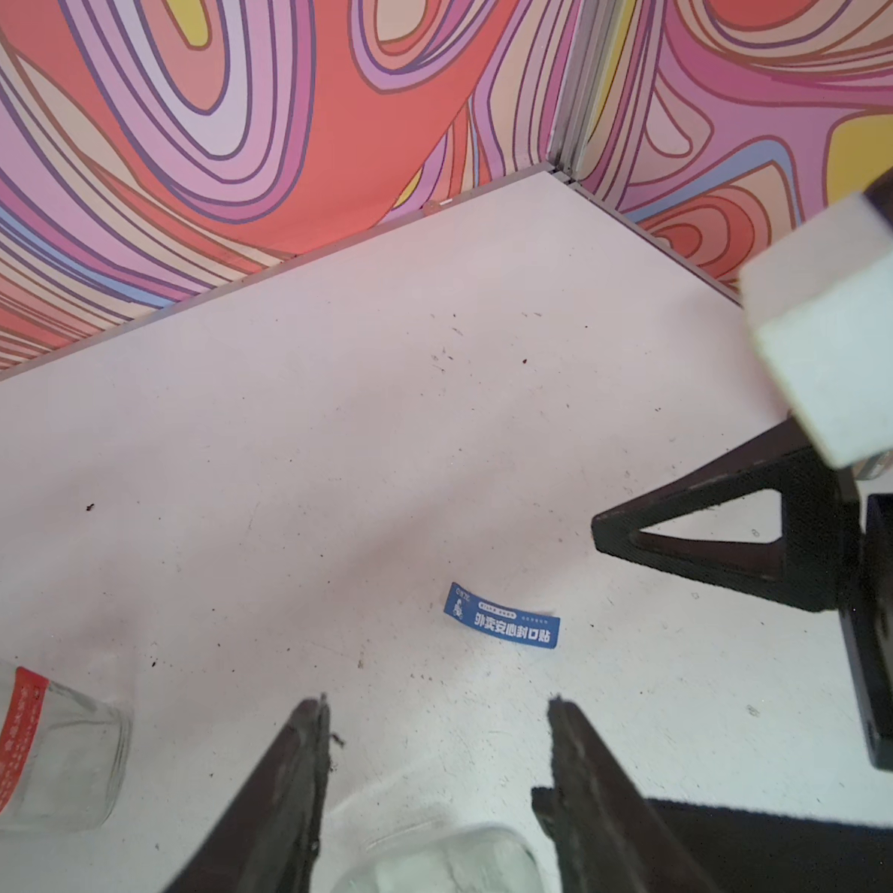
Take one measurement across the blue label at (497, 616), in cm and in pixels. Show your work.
True size ≈ 7.5 cm
Endpoints: (446, 599), (557, 637)
Size in pixels = √((557 − 446)² + (637 − 599)²) = 117 px
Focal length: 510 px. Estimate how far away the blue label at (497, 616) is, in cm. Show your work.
Distance from the camera = focal length × true size ÷ size in pixels = 510 × 7.5 ÷ 117 = 32.7 cm
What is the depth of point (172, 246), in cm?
48.0
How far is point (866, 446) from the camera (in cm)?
7.9
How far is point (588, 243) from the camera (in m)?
0.58
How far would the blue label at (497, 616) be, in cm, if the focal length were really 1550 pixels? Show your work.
Distance from the camera = focal length × true size ÷ size in pixels = 1550 × 7.5 ÷ 117 = 99.4 cm
